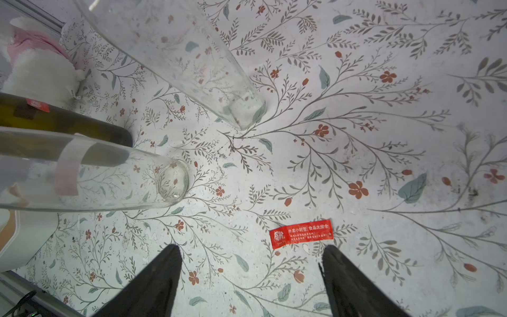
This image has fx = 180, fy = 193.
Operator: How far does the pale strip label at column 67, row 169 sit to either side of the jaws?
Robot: left: 172 mm
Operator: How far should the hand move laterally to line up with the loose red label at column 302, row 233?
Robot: right: 62 mm
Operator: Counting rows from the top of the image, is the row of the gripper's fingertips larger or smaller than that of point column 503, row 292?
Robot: smaller
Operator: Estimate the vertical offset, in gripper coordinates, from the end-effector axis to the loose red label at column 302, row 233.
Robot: down: 90 mm
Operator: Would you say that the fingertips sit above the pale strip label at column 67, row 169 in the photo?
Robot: no
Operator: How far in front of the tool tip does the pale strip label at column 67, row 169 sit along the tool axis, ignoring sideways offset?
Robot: 78 mm
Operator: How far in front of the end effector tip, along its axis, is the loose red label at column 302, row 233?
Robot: 94 mm
